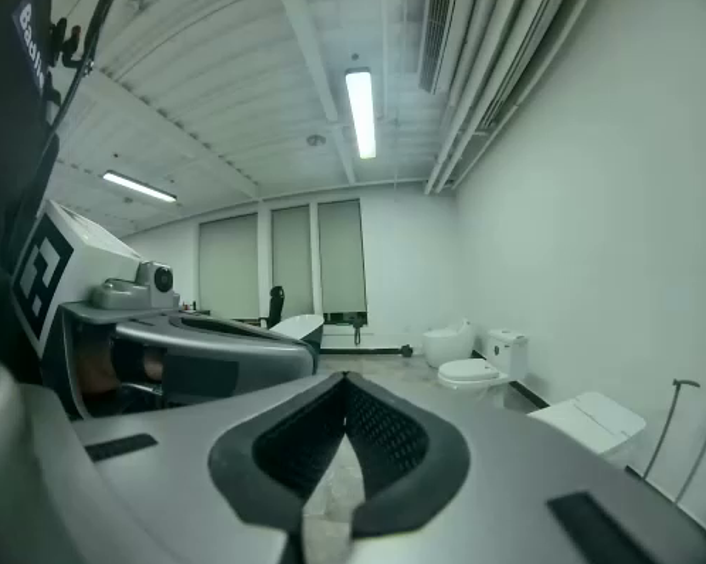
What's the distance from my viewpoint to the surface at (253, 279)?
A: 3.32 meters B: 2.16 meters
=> A
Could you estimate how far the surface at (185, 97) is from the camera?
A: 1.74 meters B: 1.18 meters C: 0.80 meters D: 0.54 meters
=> B
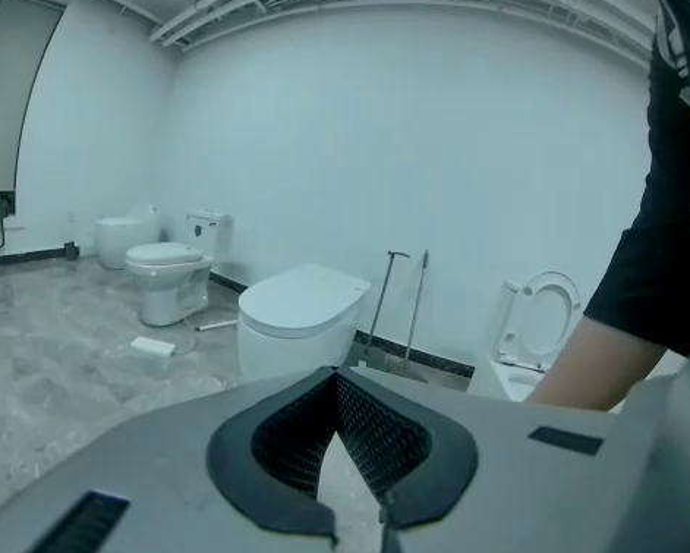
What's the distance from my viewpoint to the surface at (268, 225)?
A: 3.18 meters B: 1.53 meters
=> B
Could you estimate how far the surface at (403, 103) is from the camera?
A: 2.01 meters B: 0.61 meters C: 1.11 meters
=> C
